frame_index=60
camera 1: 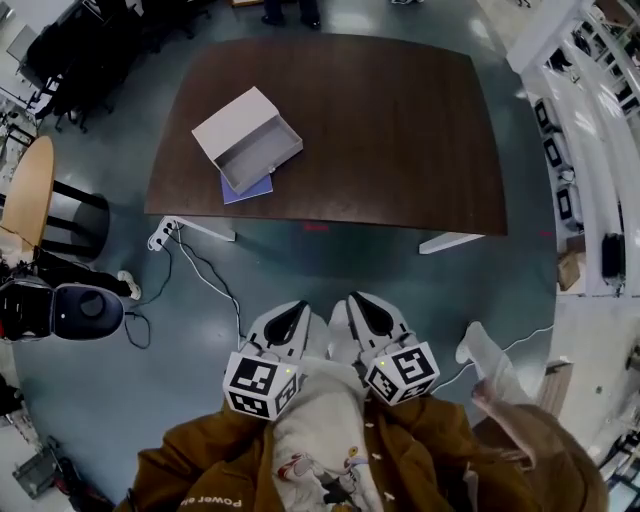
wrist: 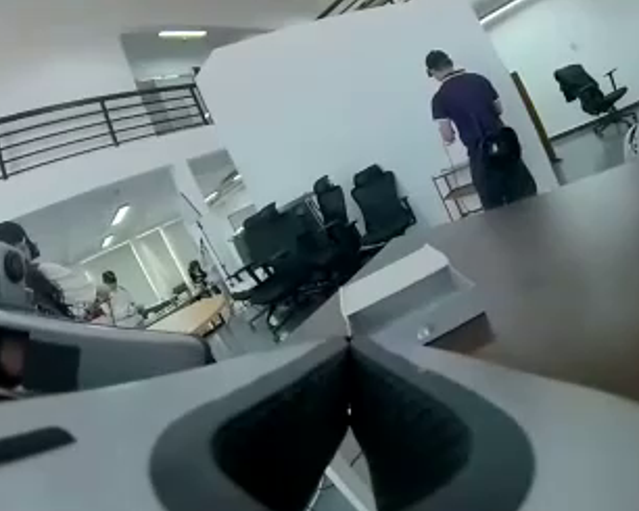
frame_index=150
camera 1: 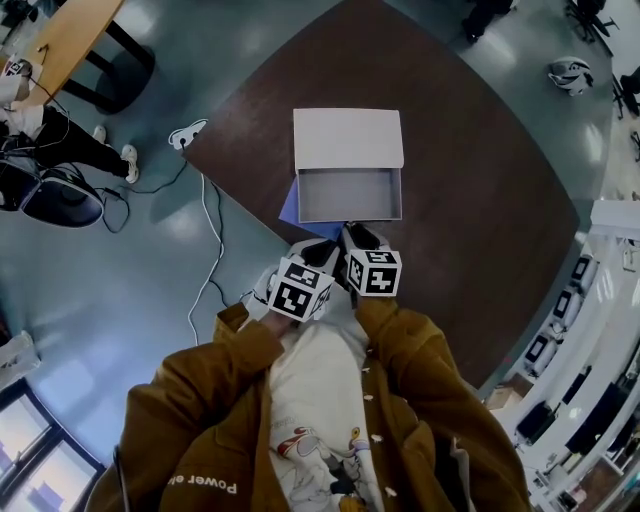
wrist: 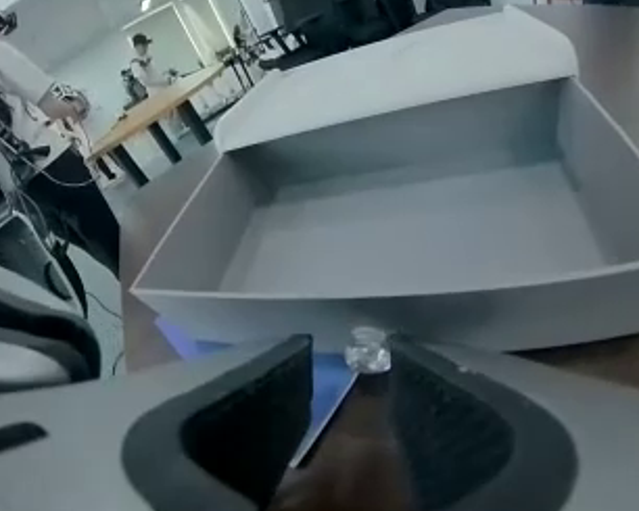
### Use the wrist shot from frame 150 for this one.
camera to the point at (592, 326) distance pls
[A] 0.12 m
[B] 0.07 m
A

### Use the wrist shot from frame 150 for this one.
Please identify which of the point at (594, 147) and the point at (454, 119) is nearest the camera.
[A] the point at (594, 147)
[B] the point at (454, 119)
A

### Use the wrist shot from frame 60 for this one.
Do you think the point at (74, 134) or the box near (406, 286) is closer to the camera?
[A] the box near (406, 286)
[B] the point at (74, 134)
A

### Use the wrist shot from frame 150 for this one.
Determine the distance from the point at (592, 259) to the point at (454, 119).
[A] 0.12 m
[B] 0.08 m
A

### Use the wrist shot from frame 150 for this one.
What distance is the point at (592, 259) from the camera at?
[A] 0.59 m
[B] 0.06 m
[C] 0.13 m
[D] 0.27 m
C

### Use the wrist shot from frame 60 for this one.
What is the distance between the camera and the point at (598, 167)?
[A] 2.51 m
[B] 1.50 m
A

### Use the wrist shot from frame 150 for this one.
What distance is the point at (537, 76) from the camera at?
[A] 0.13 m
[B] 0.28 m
A

